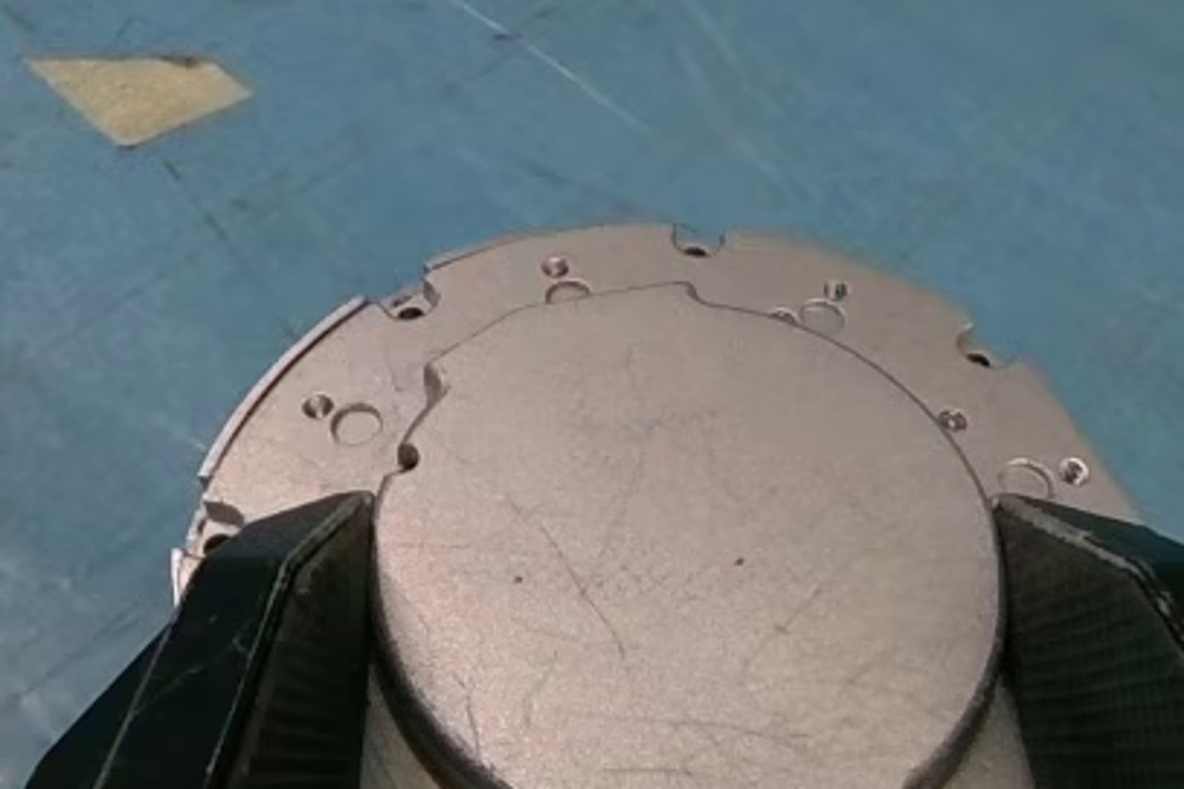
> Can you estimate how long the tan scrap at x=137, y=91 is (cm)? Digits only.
2.7
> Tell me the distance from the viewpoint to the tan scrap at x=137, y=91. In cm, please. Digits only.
18.3
